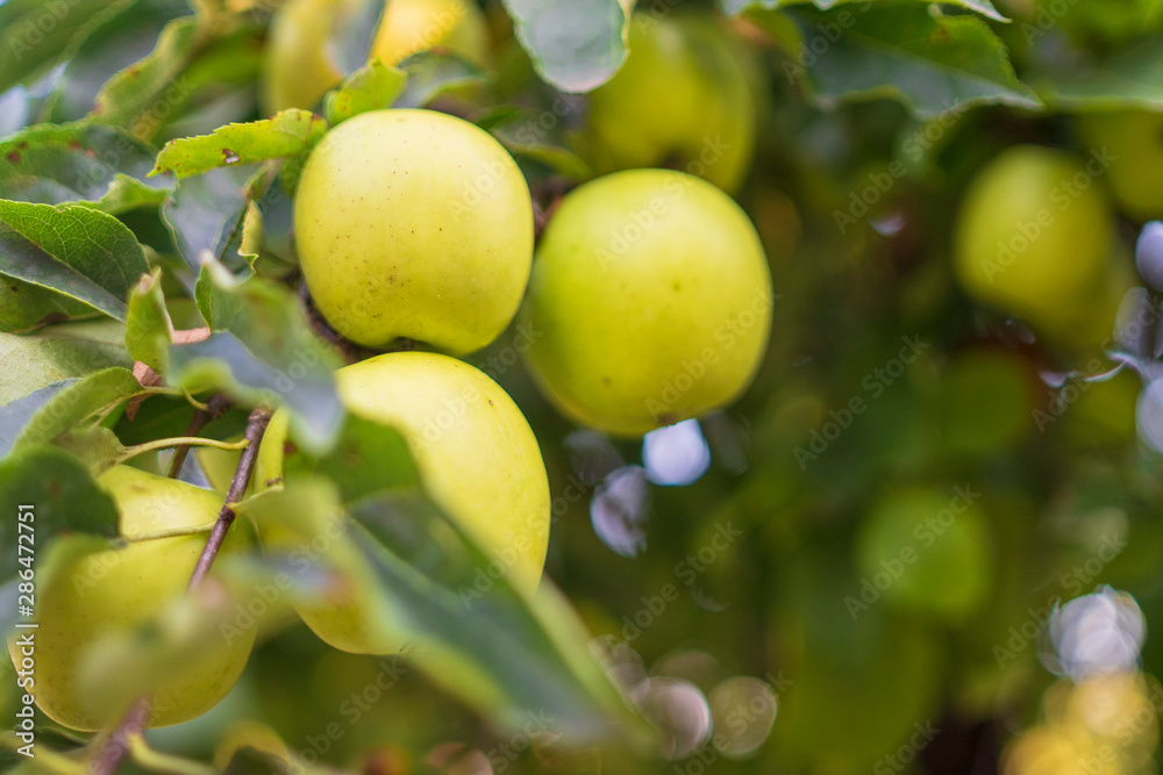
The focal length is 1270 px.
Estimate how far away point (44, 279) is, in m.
0.329
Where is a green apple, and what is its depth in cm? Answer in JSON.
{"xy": [449, 466], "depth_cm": 28.7}
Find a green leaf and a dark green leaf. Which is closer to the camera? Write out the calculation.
Green leaf: at (459, 612), depth ≈ 23.2 cm
Dark green leaf: at (243, 143), depth ≈ 33.2 cm
Depths: 23.2 < 33.2
Closer to the camera: green leaf
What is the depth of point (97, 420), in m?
0.305
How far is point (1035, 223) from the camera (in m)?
0.466
